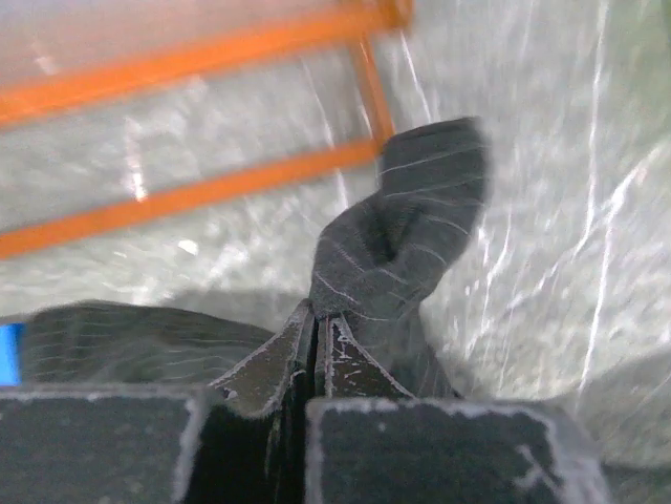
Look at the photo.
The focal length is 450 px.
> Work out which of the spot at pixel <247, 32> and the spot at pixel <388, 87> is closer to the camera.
The nearer one is the spot at pixel <247, 32>.
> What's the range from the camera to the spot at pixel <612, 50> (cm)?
Roughly 44.7cm.
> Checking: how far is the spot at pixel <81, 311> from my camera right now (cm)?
Approximately 40.1cm.
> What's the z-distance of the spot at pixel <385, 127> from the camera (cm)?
It's roughly 40.4cm from the lens.
